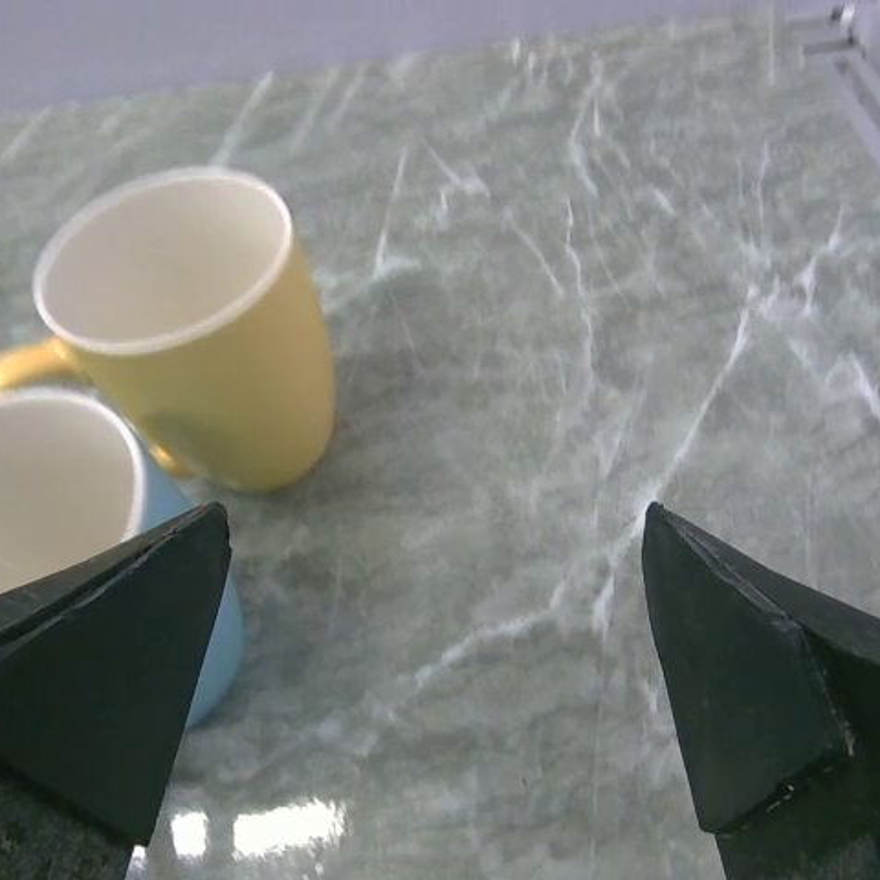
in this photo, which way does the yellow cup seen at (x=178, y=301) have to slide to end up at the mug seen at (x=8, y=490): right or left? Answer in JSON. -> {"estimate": "left"}
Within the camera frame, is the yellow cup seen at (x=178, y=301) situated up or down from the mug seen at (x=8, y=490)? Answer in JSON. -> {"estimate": "up"}
